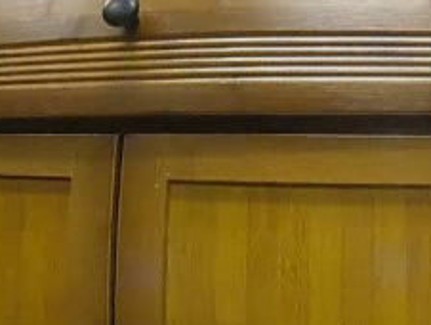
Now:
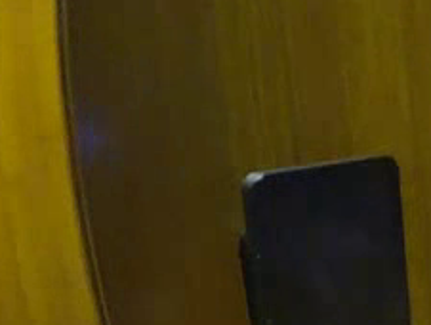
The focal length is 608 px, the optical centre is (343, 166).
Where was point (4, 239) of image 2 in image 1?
out of view
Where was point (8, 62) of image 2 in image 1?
out of view
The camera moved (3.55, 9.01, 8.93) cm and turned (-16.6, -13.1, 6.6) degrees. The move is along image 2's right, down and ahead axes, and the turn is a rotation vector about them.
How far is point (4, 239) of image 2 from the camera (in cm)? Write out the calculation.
Match in image 1: out of view, so can't triangulate
Depth ≈ 39.1 cm
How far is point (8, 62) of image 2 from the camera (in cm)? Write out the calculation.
Match in image 1: out of view, so can't triangulate
Depth ≈ 36.9 cm
